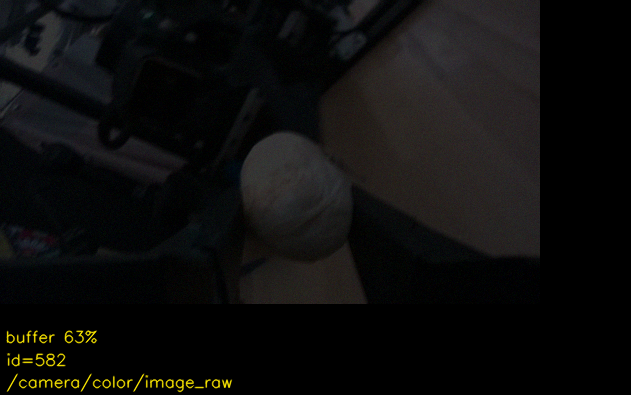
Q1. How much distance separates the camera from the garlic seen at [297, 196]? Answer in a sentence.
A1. The depth is 8.3 cm.

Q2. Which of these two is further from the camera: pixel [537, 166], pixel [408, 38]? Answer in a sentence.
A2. That's pixel [408, 38].

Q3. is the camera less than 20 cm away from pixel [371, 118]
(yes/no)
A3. No.

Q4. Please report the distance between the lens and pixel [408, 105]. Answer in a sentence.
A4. The depth is 40.2 cm.

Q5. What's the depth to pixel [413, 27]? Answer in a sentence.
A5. The camera is 46.1 cm from pixel [413, 27].

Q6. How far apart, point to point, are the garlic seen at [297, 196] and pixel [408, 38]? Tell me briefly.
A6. About 48.5 cm, straight-line.

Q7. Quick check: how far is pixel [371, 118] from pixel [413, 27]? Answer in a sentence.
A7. I get 17.6 cm.

